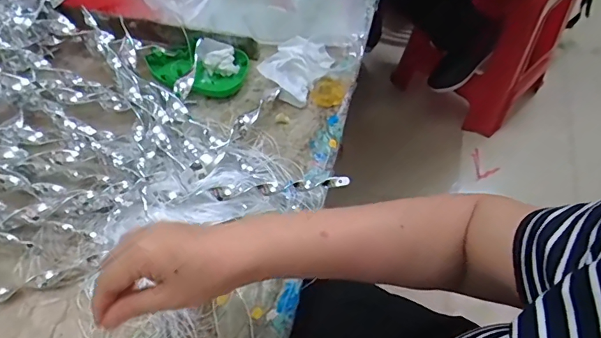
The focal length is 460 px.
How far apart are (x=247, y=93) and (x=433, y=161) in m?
1.091

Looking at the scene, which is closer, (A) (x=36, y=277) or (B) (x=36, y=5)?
(A) (x=36, y=277)

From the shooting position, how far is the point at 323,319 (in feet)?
1.664

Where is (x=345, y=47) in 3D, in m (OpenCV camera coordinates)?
(0.062, -0.169, 0.635)

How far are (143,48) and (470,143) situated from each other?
1101 mm

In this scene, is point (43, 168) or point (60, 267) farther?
point (43, 168)

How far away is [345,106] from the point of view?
60.1 cm

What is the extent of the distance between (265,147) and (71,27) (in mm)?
312

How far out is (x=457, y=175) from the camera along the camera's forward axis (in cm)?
157.0

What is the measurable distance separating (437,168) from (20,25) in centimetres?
130.8

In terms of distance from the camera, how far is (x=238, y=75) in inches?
24.57

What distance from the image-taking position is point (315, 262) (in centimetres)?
35.1

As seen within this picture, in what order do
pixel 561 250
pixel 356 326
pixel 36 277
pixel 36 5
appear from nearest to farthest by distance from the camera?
pixel 561 250 → pixel 36 277 → pixel 356 326 → pixel 36 5

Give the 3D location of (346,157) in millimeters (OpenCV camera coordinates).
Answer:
(173, -42, 1714)

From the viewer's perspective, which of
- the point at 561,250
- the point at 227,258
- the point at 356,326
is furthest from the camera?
the point at 356,326

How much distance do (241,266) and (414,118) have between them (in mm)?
1266

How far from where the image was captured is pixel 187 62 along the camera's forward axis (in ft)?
2.071

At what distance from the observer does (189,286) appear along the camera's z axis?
32.9cm

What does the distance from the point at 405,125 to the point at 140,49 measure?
107.6cm

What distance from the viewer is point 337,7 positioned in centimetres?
74.7

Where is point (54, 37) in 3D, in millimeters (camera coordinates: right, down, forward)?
(-335, -179, 623)

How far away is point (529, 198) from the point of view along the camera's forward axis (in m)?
1.479

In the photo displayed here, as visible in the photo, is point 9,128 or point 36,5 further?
point 36,5
